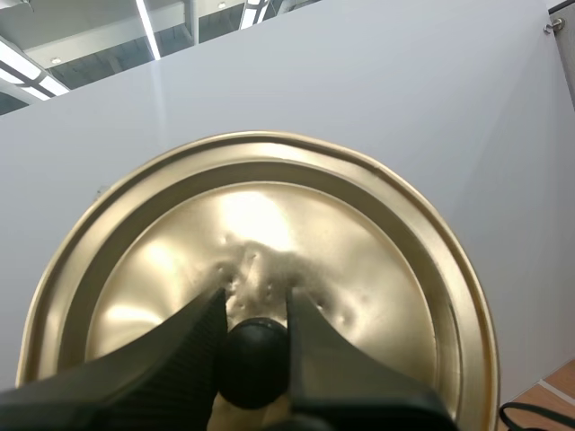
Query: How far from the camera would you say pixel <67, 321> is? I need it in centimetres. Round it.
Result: About 13 cm from the camera.
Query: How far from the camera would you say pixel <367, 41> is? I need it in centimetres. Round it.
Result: About 52 cm from the camera.
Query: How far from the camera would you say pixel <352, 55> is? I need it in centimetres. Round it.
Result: About 52 cm from the camera.
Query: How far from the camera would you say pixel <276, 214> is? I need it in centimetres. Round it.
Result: About 14 cm from the camera.
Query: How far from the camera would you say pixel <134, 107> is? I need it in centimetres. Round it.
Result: About 46 cm from the camera.
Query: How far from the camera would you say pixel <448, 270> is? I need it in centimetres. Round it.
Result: About 13 cm from the camera.
